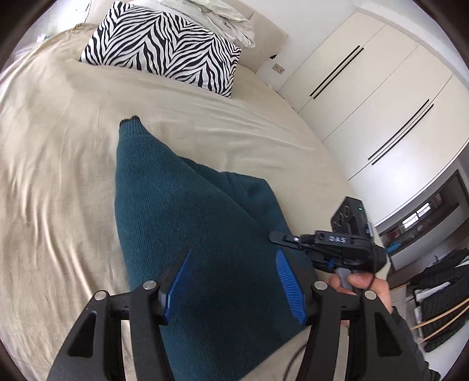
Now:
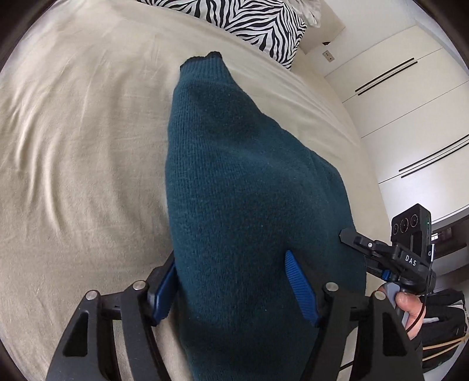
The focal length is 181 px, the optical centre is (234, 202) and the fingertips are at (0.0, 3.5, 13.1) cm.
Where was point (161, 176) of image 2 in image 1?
[111, 216]
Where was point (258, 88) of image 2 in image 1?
[185, 129]
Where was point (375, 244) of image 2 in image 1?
[301, 238]
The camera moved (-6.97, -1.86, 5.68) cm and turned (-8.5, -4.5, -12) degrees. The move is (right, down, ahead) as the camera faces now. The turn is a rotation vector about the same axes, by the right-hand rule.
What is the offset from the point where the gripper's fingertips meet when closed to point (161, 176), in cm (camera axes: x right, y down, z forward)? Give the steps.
Match in image 1: (111, 216)
Lens distortion: too large to triangulate
Depth ≈ 11.5 cm
Right of the camera ≈ -5.0 cm
Down from the camera ≈ -1.8 cm
From the fingertips = (right, down, depth) - fingertips = (-5.0, -1.8, 11.5) - (0.0, 3.5, 13.1) = (-5.0, -5.3, -1.6) cm
Would the fingertips close on that exact spot? no
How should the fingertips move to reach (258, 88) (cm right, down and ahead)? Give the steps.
Match in image 1: (185, 129)
Lens distortion: too large to triangulate
Depth ≈ 24.4 cm
Right of the camera ≈ 3.9 cm
Down from the camera ≈ -18.3 cm
From the fingertips = (right, down, depth) - fingertips = (3.9, -18.3, 24.4) - (0.0, 3.5, 13.1) = (3.9, -21.8, 11.3) cm
Would the fingertips close on that exact spot? no
